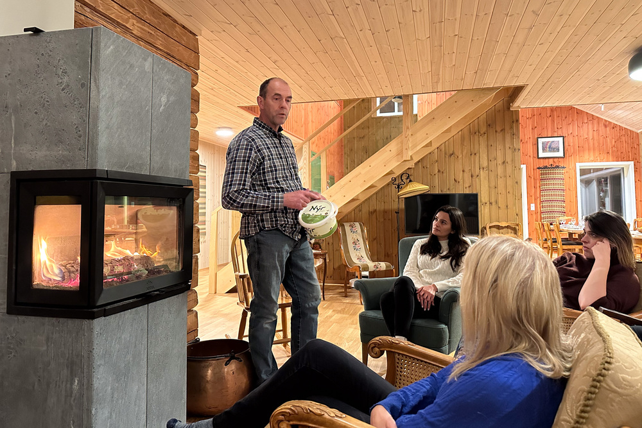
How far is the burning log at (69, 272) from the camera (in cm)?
148.3
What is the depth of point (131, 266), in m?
1.64
